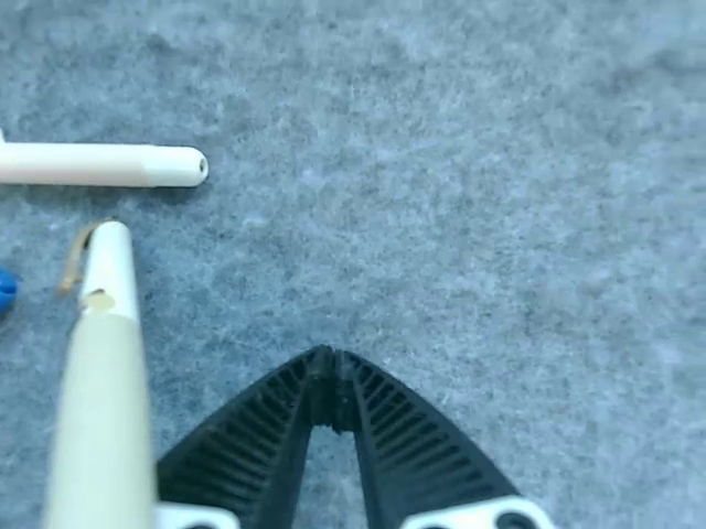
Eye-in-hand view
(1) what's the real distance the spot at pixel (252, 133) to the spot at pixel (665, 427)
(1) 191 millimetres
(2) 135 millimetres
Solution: (2)
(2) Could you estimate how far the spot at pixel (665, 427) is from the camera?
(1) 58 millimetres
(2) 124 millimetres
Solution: (2)
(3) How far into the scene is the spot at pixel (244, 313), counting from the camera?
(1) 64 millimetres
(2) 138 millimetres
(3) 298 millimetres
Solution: (2)
